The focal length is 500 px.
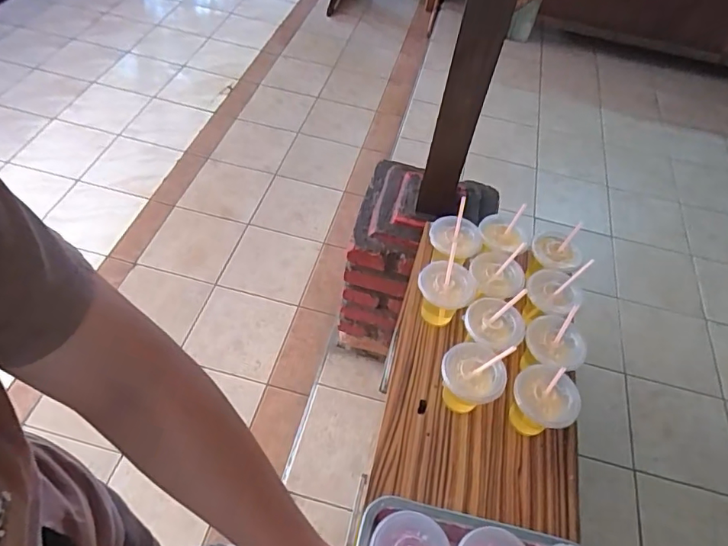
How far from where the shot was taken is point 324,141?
86.50 inches

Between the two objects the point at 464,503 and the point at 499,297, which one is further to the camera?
the point at 499,297

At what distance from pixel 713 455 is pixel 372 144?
1673 millimetres

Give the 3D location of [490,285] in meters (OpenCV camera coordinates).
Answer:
(0.206, 0.021, 0.820)

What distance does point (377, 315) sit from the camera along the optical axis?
131.2 cm

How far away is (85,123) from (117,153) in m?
0.207

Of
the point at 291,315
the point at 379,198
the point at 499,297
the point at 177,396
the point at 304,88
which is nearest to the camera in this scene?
the point at 177,396

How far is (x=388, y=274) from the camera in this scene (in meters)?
1.176

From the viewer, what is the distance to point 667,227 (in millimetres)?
1947

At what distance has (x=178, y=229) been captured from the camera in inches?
72.32

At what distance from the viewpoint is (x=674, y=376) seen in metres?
1.522

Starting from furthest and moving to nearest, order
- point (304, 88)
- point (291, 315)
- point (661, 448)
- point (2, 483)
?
point (304, 88)
point (291, 315)
point (661, 448)
point (2, 483)

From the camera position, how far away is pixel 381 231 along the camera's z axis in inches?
45.78

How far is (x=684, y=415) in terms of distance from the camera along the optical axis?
4.728 feet

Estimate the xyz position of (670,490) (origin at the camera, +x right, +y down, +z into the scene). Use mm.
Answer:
(802, 571, 1316)

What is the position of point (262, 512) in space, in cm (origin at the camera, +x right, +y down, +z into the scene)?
(-8.2, 19.5, 40.9)

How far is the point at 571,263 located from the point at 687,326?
1.099 meters

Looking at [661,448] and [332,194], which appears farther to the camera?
[332,194]

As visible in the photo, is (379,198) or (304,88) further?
(304,88)

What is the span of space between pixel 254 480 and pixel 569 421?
462 millimetres

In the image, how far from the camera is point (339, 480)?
127.3 centimetres

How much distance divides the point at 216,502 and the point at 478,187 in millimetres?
1046
